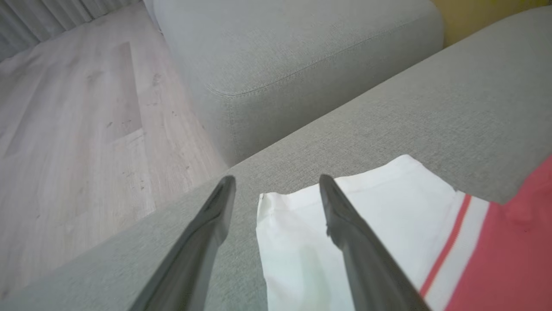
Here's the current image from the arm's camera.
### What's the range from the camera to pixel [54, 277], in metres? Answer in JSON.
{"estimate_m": 0.184}

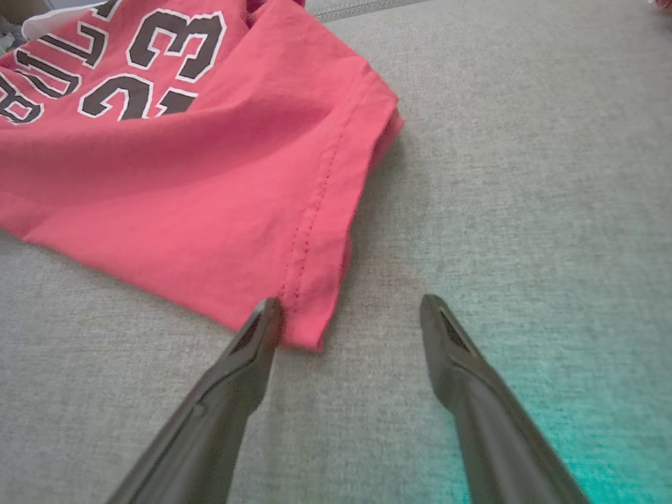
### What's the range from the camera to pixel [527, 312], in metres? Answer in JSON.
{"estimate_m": 0.091}

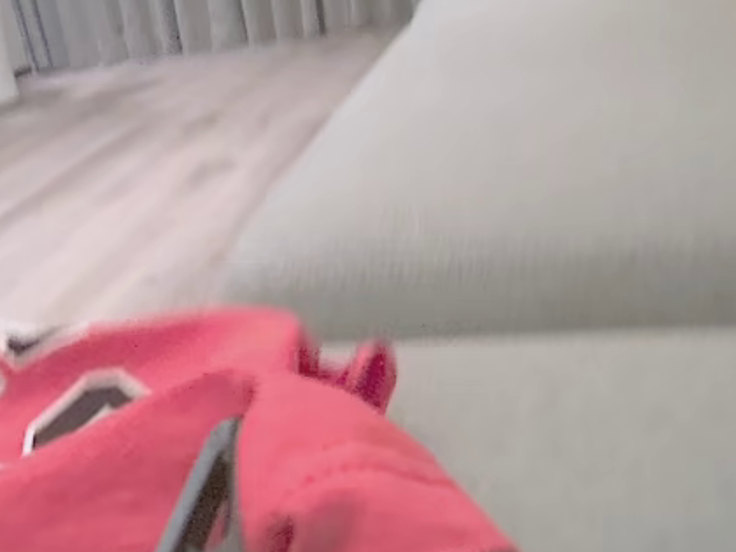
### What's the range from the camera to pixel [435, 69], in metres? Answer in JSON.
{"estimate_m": 0.981}

